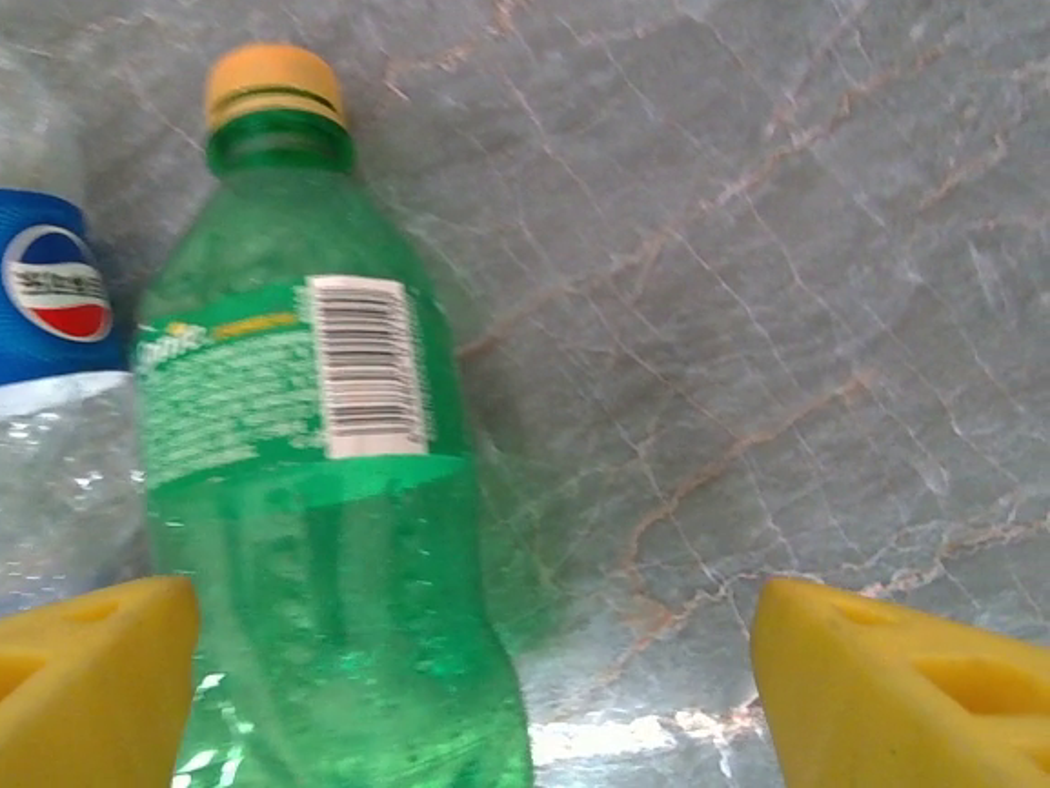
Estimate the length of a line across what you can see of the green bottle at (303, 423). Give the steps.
True size ≈ 5.5 cm
Edge pixels: (142, 438), (462, 409)
Size in pixels = √((462 − 142)² + (438 − 409)²) = 321 px
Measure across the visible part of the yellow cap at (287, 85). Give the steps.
True size ≈ 2.8 cm
Edge pixels: (207, 89), (338, 83)
Size in pixels = √((338 − 207)² + (89 − 83)²) = 131 px
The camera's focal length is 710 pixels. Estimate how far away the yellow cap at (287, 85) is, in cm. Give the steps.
Distance = focal length × true size / size in pixels = 710 × 2.8 / 131 = 15.2 cm
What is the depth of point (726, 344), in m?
0.154
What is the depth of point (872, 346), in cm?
14.7
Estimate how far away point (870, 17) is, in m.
0.151
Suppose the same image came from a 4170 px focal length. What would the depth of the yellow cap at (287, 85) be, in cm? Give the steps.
Distance = focal length × true size / size in pixels = 4170 × 2.8 / 131 = 89.1 cm
